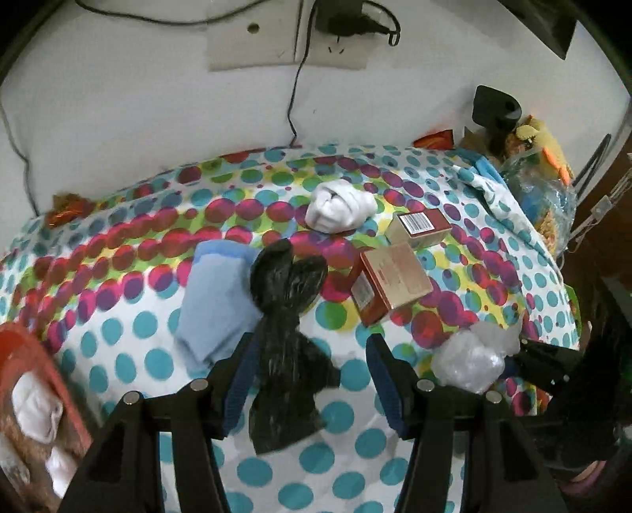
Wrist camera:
**Tell me if the point at 238,290 is farther away than the point at 194,328. (Y/N)**
Y

**Find the real distance, not the image one, between the point at 309,210 and the point at 238,290. In meters, please. Round it.**
0.09m

**Can you tell how far the point at 469,405 is from the camera in meters? Round it.**
0.06m

